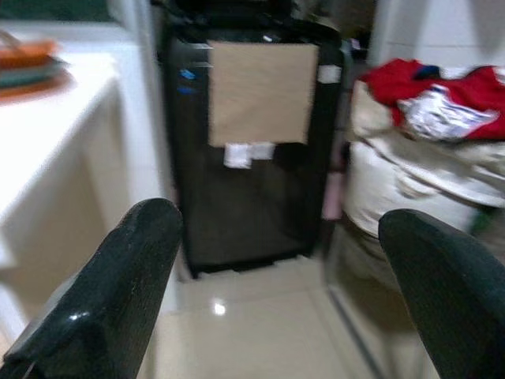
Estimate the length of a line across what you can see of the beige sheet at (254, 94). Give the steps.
True span: about 33.2 cm
Edge pixels: (210, 93), (312, 96)
Span in pixels = sqrt((312 - 210)^2 + (96 - 93)^2) = 102 px
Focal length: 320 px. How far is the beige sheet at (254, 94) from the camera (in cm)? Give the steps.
Distance = focal length * true span / span in pixels = 320 * 33.2 / 102 = 104.2 cm
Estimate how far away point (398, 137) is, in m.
0.736
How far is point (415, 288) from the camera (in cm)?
8.3
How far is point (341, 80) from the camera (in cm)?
109.3
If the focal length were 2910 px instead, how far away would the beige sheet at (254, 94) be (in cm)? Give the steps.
Distance = focal length * true span / span in pixels = 2910 * 33.2 / 102 = 947.2 cm
